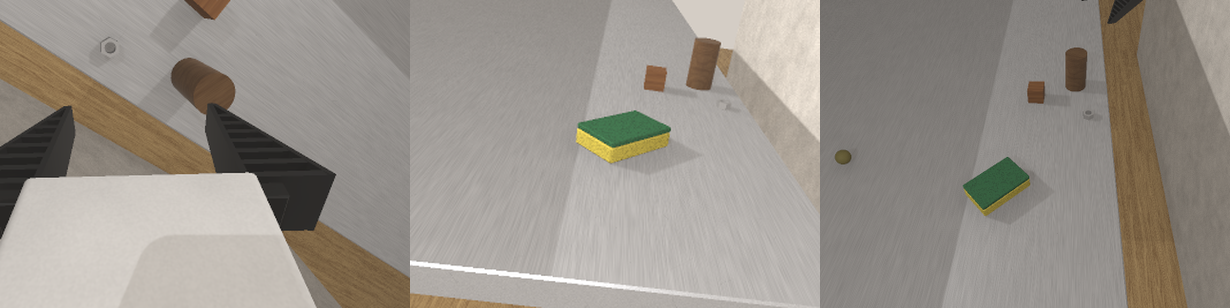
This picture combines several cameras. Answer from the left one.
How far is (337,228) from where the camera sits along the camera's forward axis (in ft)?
1.972

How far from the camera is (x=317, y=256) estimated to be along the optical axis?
1939mm

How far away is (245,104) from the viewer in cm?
42.4

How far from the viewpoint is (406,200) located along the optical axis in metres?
0.632

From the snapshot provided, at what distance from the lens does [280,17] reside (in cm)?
38.5
